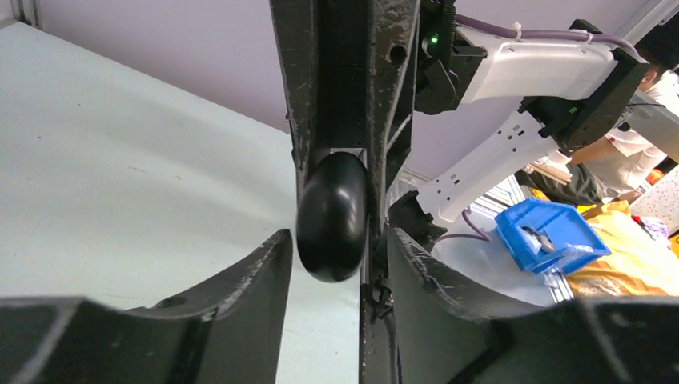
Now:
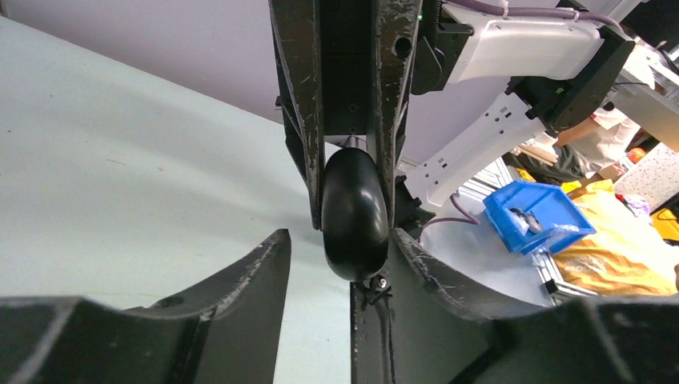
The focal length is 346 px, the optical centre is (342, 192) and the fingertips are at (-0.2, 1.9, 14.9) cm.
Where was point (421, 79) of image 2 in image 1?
[435, 99]
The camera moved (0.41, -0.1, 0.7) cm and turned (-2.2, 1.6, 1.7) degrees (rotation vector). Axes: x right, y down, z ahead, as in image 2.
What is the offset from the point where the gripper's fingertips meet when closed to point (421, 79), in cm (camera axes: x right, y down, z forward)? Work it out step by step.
Match in image 1: (435, 99)
Lens distortion: small
Corrected for the turn = (435, 99) rotated by (2.2, -1.6, -1.7) degrees = (423, 83)
Shift in y = 83 - 79 = 4 px, too small to triangulate
Depth ≈ 28.0 cm
Right of the camera = (x - centre x) · depth / focal length = (421 - 342) · 28.0 / 346 = 6.4 cm
Down from the camera = (y - centre y) · depth / focal length = (79 - 192) · 28.0 / 346 = -9.1 cm
Offset = (right, down, depth) - fingertips = (6.4, -9.1, 28.0) - (-0.2, 1.9, 14.9) = (6.6, -11.0, 13.1) cm
Between the fingers? no
